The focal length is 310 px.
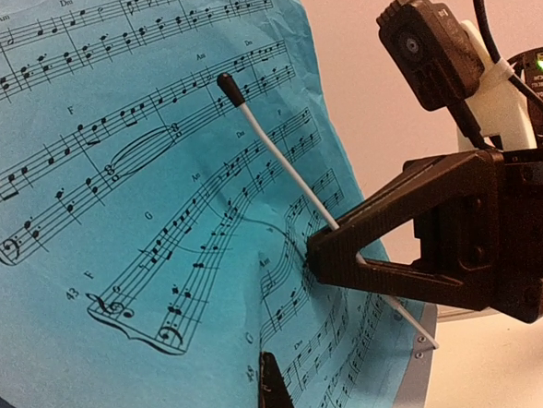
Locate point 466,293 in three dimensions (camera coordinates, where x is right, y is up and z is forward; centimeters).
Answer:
(7.7, -3.5, 10.5)

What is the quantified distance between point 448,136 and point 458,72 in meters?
0.49

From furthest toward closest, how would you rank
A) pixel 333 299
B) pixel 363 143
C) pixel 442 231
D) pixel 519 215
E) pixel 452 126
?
pixel 363 143, pixel 452 126, pixel 333 299, pixel 442 231, pixel 519 215

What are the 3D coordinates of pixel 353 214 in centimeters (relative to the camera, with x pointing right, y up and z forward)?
(3.3, -0.4, 12.4)

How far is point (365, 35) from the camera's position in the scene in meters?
0.49

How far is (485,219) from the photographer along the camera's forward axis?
0.10m

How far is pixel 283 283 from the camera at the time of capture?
0.12m

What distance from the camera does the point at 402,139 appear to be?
1.843 feet

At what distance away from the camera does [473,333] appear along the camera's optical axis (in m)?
0.57

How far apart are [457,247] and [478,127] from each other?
2.38 inches

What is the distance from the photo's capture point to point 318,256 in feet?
0.37

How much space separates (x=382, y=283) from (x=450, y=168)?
50mm

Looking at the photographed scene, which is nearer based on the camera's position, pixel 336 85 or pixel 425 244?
pixel 425 244

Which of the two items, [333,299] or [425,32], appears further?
[333,299]

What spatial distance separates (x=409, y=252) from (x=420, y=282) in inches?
24.20

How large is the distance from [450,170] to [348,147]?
529 mm

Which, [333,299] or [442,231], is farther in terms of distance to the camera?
[333,299]

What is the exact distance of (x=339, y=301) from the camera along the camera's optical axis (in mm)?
148

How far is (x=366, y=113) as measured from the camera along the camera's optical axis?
1.852 feet

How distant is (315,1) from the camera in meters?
0.49

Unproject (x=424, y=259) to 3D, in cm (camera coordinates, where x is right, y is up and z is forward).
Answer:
(7.0, -2.5, 13.1)

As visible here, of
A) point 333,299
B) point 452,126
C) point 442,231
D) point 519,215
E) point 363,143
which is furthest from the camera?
point 363,143

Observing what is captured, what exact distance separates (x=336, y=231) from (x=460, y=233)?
50mm
